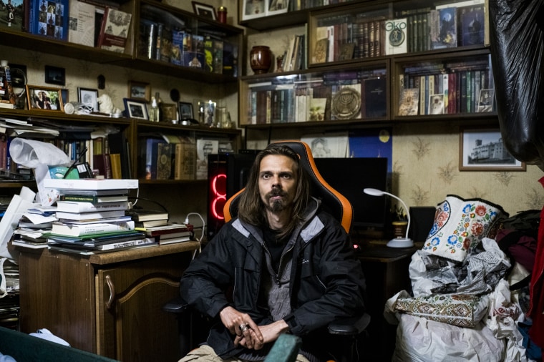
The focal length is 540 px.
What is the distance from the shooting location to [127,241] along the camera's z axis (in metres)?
2.22

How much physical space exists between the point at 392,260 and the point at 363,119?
941 mm

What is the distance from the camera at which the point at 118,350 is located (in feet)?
6.98

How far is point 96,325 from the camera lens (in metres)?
2.07

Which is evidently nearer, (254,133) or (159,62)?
(159,62)

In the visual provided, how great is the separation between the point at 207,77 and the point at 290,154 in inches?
71.9

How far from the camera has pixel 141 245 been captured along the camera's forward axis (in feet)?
7.45

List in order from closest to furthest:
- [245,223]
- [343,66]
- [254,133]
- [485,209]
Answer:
[245,223], [485,209], [343,66], [254,133]

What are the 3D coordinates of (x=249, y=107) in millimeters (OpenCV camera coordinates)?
(-157, -511, 3746)

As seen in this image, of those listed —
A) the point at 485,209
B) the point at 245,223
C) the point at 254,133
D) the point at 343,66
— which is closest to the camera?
the point at 245,223

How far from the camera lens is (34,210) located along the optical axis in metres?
2.32

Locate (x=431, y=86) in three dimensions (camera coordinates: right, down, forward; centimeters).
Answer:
(91, -54, 306)

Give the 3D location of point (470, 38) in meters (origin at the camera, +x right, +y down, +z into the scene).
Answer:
(1.08, -0.77, 2.93)

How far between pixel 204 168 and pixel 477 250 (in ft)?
5.92

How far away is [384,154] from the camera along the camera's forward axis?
135 inches

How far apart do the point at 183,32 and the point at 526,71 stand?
89.5 inches

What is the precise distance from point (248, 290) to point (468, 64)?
184cm

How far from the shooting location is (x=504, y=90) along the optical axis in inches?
75.0

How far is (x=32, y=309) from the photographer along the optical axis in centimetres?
232

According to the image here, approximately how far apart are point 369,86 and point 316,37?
500mm

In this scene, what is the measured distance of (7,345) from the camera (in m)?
1.44

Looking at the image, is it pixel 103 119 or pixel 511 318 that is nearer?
pixel 511 318

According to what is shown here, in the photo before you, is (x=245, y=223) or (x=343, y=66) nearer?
(x=245, y=223)
